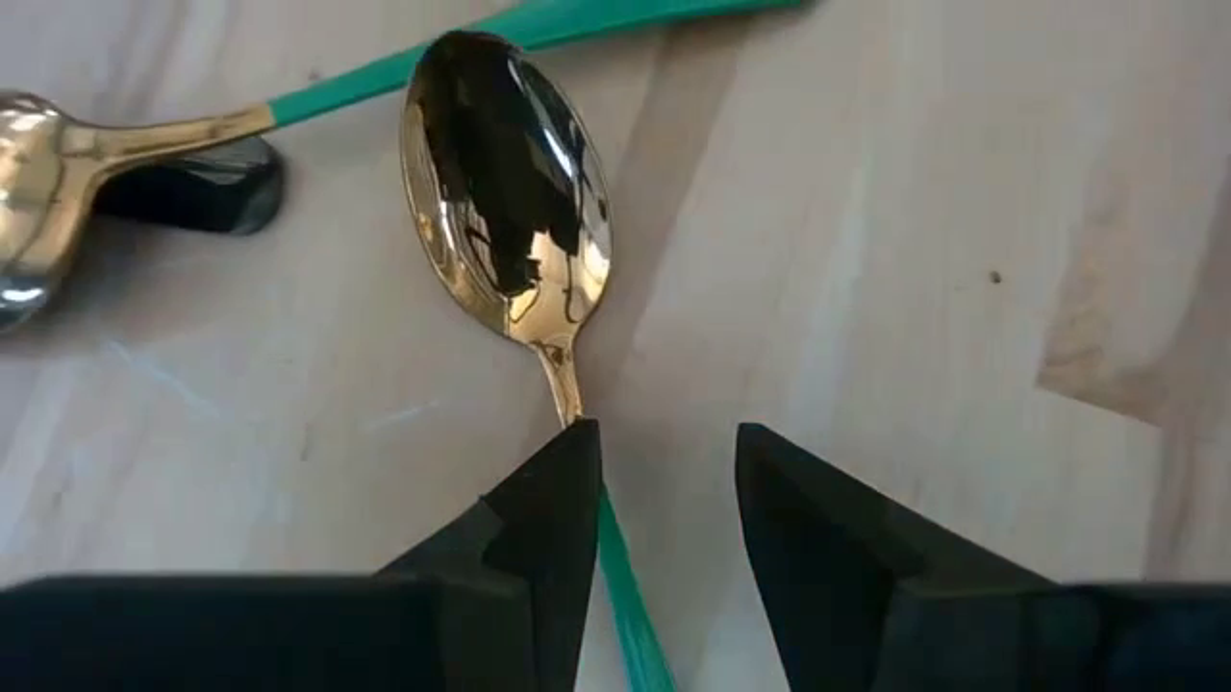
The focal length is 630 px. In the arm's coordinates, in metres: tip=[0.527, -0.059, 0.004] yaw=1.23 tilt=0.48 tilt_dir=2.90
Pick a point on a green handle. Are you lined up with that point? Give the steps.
Green handle: at (624, 585)
Where the gripper would land: (671, 446)
Gap right in the picture ≈ -0.008 m
Gap up in the picture ≈ -0.025 m
Picture right, in the arm's axes = (cos(yaw), sin(yaw)) = (cos(1.23), sin(1.23)) = (0.334, 0.942)
Picture up, in the arm's axes = (-sin(yaw), cos(yaw)) = (-0.942, 0.334)
Move = gap right * picture right + gap up * picture up = -0.008 * (0.334, 0.942) + (-0.025) * (-0.942, 0.334) = (0.021, -0.016) m
Goal = tip + move = (0.527, -0.059) + (0.021, -0.016) = (0.548, -0.075) m
Length of the move = sqrt(0.021^2 + (-0.016)^2) = 0.026 m
Lined up (within 0.02 m)? 0.026 >= 0.02, so no
